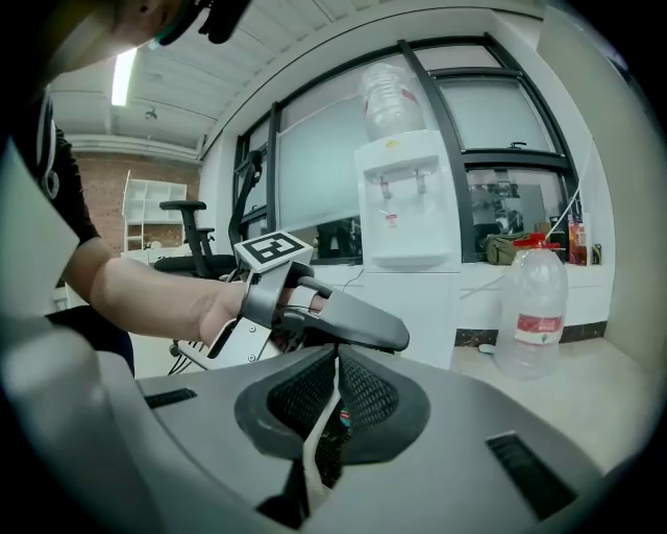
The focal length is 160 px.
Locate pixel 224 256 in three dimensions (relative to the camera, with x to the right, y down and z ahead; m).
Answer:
(-0.617, -0.074, 0.764)

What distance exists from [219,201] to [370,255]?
239.8cm

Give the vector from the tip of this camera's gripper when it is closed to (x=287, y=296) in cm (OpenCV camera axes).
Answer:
(-3.6, -2.9, 2.8)

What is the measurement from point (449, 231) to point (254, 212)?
6.685 ft

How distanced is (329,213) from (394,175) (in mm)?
919

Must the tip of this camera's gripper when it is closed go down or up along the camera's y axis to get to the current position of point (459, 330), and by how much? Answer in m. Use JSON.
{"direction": "down", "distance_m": 0.238}

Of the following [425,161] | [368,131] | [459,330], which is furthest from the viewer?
[459,330]

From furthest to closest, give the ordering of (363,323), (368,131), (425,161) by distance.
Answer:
(368,131) > (425,161) > (363,323)

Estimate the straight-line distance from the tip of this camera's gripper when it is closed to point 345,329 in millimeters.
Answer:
19

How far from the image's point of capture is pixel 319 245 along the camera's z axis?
1431 mm

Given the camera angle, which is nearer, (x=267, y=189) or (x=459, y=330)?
(x=459, y=330)

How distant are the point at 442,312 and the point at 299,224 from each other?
1.409m

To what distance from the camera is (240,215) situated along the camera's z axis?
2.625 feet

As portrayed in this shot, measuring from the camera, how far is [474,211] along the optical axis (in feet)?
2.591

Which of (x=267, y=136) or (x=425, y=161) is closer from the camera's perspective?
(x=425, y=161)

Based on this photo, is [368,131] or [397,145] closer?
[397,145]

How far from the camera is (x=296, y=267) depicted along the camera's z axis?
147 millimetres

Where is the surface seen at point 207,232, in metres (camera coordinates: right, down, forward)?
(-1.030, -0.300, 1.045)

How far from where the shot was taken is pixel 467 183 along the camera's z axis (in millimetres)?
734

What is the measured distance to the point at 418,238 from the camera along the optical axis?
0.447 m

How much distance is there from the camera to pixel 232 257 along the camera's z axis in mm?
791

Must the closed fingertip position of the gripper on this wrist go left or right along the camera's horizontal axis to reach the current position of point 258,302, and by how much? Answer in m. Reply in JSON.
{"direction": "left", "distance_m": 0.053}

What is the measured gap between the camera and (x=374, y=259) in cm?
49.5

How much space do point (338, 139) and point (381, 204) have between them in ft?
3.845

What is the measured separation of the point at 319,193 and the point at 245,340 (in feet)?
4.744

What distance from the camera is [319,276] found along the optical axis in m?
1.024

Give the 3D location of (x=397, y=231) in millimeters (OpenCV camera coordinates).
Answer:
(196, -123, 481)
